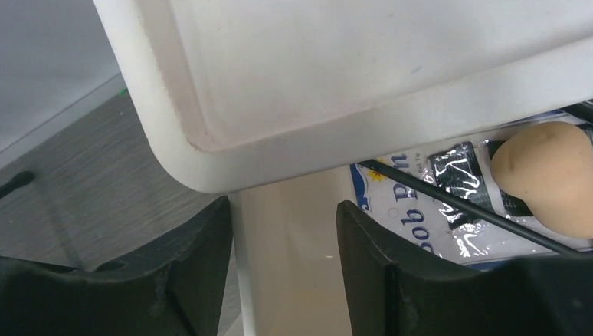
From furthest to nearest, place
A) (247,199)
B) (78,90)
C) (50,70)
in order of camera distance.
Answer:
1. (78,90)
2. (50,70)
3. (247,199)

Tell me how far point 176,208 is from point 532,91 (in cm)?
38.1

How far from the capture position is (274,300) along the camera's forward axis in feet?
0.555

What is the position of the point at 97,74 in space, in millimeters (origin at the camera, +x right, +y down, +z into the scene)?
(-238, -112, 388)

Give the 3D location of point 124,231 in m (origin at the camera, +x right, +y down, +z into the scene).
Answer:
(-0.221, 0.081, 0.419)

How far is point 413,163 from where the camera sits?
0.184 m

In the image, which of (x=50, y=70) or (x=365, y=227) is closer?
(x=365, y=227)

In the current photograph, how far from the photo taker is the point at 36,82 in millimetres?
357

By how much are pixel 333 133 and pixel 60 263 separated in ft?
1.647

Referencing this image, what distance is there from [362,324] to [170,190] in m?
0.349

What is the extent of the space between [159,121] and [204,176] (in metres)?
0.025

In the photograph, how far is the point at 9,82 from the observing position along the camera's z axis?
1.112ft

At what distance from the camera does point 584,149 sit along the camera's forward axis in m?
0.135

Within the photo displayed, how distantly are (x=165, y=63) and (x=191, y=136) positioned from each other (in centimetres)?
2.7

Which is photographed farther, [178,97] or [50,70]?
[50,70]

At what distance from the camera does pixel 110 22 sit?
0.110m

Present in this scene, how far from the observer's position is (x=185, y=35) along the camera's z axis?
11.9 centimetres

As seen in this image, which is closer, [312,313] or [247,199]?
[247,199]

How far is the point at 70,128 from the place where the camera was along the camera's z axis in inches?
16.91

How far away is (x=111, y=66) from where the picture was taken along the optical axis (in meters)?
0.388

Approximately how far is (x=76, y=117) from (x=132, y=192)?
12.8 cm

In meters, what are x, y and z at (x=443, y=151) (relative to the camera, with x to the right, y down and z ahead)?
(0.079, -0.009, 0.179)

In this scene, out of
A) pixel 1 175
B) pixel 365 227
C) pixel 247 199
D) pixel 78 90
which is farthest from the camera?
pixel 1 175
